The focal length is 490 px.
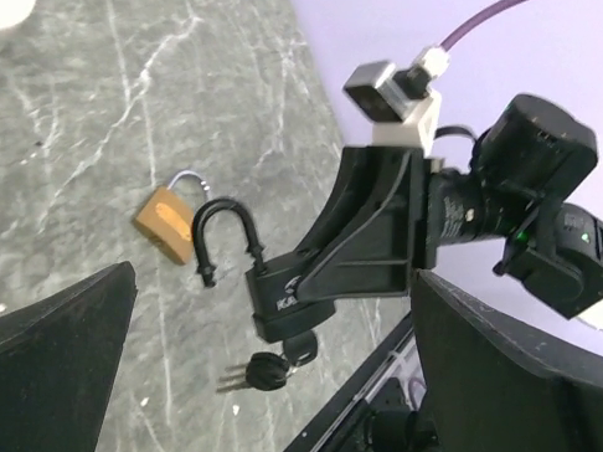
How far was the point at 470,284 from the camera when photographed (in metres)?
0.830

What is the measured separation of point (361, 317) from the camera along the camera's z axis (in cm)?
71.3

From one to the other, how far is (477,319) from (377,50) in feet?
2.528

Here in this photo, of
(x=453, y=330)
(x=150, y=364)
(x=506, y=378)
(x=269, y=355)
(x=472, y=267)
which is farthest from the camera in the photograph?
(x=472, y=267)

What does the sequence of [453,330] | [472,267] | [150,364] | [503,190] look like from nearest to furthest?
[453,330]
[503,190]
[150,364]
[472,267]

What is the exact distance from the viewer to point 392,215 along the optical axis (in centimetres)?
32.7

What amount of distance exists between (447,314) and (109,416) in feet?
1.195

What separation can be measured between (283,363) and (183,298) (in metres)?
0.178

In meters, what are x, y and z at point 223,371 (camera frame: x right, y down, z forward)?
(-0.079, 0.149, 0.496)

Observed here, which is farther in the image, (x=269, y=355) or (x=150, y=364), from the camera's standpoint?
(x=150, y=364)

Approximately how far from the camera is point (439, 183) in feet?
1.092

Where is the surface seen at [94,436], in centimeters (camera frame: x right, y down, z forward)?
(-5.2, 5.3, 12.1)

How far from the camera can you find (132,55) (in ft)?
1.686

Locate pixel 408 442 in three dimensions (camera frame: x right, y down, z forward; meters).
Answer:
(0.131, 0.264, 0.595)

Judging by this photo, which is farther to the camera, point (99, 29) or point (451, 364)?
point (99, 29)

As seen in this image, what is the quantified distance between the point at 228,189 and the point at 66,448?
47.8cm

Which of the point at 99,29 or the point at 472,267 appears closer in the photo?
the point at 99,29

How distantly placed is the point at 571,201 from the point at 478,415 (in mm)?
711

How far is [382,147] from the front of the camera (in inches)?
13.82

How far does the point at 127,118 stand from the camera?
1.598 ft

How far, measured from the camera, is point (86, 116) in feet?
1.480

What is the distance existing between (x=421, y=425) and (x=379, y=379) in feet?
0.397

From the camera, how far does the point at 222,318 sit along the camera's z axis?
1.686 ft
